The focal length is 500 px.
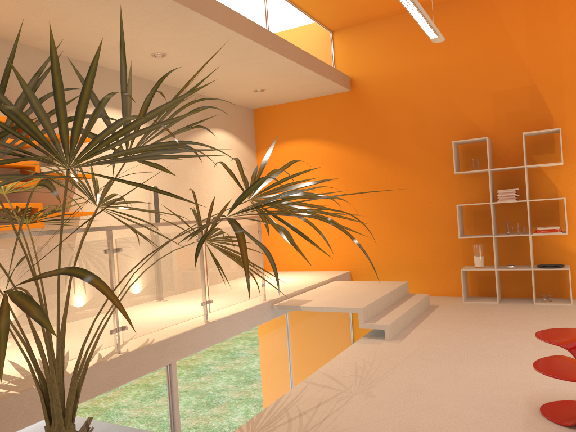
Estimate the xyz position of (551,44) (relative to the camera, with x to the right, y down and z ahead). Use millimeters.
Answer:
(3146, -2045, 5955)

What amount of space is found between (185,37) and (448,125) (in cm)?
363

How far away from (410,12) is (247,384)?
3.66 metres

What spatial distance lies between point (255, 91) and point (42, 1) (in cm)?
339

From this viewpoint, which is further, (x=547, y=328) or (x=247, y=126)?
(x=247, y=126)

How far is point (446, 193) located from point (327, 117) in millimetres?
2057

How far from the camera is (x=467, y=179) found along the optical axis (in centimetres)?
646

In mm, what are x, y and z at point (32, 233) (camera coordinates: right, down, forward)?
(-1527, 106, 2980)

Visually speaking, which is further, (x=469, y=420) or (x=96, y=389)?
(x=96, y=389)

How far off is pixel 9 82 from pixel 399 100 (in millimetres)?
4689

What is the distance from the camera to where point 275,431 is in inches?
113

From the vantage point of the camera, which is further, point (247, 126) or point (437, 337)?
point (247, 126)

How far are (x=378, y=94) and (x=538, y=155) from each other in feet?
7.27

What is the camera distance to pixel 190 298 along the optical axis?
13.7 feet

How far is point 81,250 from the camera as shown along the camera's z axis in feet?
10.7

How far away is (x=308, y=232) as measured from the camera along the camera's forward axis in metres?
7.58

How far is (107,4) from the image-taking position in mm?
3839

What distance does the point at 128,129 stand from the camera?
1.55 m

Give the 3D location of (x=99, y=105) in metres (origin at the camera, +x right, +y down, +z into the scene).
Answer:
(-0.55, -0.32, 1.45)

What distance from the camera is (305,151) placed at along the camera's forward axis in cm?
755

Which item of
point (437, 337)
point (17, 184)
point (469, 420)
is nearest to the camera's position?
point (469, 420)

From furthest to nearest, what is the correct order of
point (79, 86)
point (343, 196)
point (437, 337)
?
point (343, 196)
point (79, 86)
point (437, 337)

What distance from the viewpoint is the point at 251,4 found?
5.34m
